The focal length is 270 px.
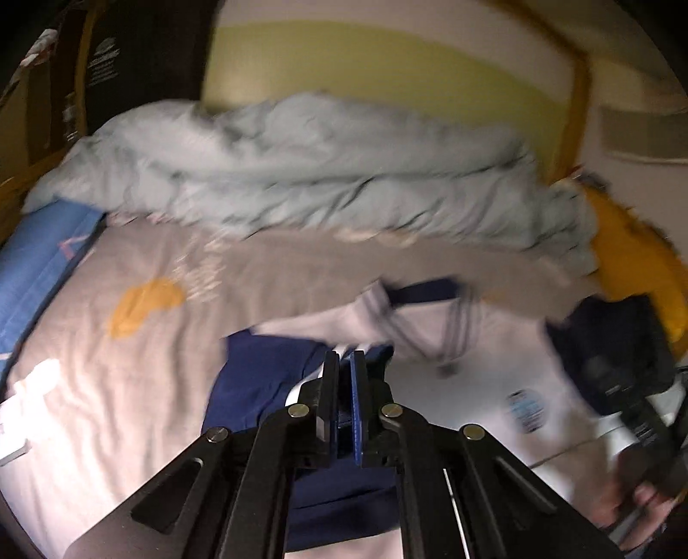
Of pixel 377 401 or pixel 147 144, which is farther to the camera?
pixel 147 144

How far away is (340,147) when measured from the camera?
44.9 centimetres

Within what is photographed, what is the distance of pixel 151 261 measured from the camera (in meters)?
0.381

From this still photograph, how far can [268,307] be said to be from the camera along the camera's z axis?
0.358 meters

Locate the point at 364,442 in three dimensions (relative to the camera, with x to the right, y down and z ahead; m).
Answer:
(0.006, 0.043, 0.066)

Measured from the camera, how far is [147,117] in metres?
0.371

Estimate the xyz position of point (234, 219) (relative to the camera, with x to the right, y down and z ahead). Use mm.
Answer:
(-211, -136, 465)

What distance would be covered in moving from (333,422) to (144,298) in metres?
0.386

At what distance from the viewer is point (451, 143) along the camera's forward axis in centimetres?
50.6

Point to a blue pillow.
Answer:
(34, 267)

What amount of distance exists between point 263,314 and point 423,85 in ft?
2.815

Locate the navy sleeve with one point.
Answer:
[257, 387]

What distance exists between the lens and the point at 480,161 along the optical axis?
0.537 metres

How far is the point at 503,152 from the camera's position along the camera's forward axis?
0.578 m

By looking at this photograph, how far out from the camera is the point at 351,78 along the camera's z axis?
0.630 meters

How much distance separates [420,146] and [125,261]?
2.082ft

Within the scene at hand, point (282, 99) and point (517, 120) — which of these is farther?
point (517, 120)

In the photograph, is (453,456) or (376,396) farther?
(376,396)

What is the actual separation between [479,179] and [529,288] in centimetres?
28.4
